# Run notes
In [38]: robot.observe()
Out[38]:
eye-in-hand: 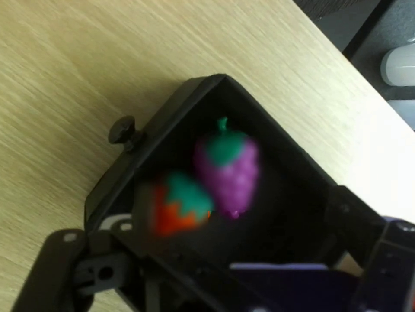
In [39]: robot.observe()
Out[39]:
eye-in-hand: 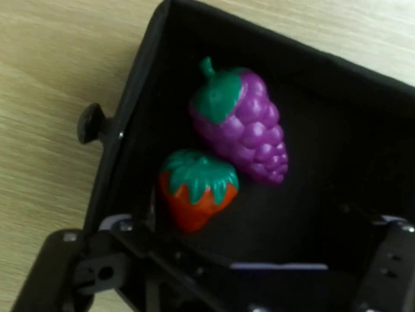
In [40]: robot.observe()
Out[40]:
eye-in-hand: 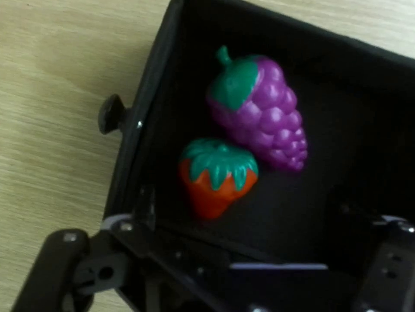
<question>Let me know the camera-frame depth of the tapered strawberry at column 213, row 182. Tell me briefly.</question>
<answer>About 7 inches.</answer>
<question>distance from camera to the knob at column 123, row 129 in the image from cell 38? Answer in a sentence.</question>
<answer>I'd estimate 8 inches.</answer>
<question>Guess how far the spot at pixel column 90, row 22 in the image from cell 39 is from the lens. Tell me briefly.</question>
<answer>8 inches from the camera.</answer>
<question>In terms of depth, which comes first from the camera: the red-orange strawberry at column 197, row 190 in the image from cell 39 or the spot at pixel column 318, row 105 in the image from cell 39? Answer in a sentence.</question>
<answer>The red-orange strawberry at column 197, row 190 in the image from cell 39 is closer to the camera.</answer>
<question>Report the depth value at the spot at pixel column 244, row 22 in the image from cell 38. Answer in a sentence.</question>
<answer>It's roughly 10 inches from the lens.</answer>
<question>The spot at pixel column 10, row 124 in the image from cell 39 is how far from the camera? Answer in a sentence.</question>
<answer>That's 8 inches.</answer>
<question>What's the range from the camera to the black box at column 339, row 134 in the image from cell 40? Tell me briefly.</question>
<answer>Close to 9 inches.</answer>
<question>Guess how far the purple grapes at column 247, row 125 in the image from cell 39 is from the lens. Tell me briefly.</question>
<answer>Around 6 inches.</answer>
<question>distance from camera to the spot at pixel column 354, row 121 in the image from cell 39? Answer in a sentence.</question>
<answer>It's 9 inches away.</answer>
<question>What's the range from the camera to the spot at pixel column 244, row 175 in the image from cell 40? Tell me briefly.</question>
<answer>Roughly 7 inches.</answer>
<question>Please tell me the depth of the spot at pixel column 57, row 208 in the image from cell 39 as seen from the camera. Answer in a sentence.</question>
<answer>It's about 8 inches away.</answer>
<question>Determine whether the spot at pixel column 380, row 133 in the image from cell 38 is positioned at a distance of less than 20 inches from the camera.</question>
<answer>Yep.</answer>
